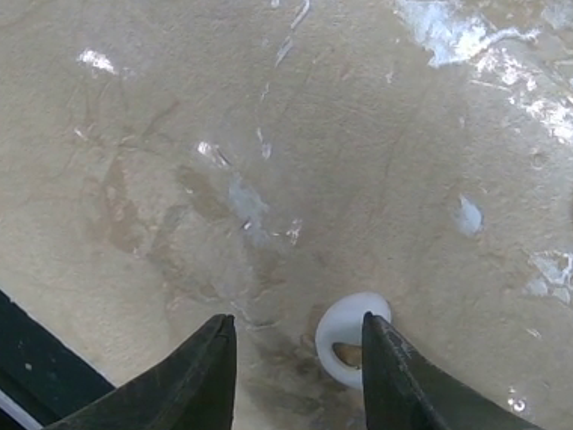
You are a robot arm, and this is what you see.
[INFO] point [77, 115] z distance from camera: 6.9 in
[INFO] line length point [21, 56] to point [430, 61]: 4.6 in
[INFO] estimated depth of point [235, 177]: 6.6 in
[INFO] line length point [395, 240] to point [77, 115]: 3.8 in
